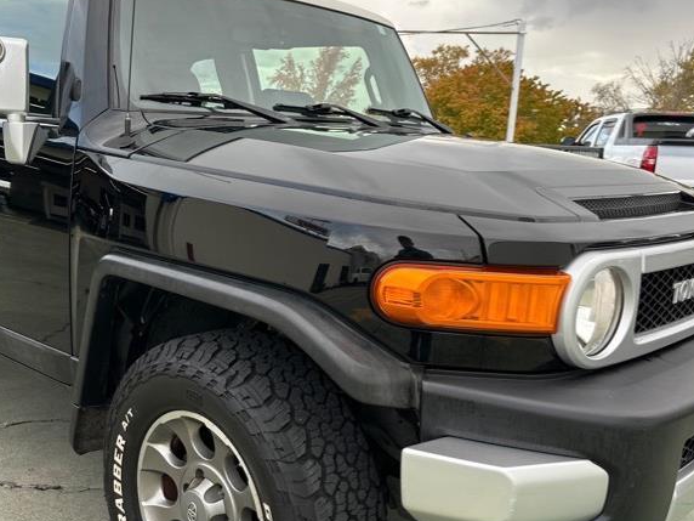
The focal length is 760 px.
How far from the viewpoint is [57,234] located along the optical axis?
2344 millimetres

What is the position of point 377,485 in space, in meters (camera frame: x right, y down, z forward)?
(0.07, 0.55, 1.83)

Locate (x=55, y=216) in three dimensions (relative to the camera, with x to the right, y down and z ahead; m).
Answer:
(-0.93, -0.14, 2.35)

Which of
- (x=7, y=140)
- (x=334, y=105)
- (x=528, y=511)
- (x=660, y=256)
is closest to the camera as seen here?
(x=528, y=511)

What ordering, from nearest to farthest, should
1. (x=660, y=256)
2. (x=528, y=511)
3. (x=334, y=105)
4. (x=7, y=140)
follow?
1. (x=528, y=511)
2. (x=660, y=256)
3. (x=7, y=140)
4. (x=334, y=105)

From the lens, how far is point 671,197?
89.3 inches

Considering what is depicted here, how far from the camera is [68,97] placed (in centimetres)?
238

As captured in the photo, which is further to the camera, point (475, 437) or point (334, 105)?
point (334, 105)

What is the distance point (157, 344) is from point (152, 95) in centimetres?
80

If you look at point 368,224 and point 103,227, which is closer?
point 368,224

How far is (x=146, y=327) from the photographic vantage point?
227cm

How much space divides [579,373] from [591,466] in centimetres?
23

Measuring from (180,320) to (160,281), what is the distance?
313mm

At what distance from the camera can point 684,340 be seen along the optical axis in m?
2.09

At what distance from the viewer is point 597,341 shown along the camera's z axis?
1757 mm

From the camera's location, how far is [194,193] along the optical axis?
1.95 m

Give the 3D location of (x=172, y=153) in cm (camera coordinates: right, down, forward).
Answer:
(-49, -30, 209)

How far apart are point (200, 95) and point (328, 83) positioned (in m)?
0.61

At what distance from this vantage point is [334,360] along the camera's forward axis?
165cm

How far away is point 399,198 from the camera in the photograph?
5.80ft

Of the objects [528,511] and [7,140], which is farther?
[7,140]

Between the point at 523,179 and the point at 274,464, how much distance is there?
937 millimetres

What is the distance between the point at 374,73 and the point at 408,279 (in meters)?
1.72
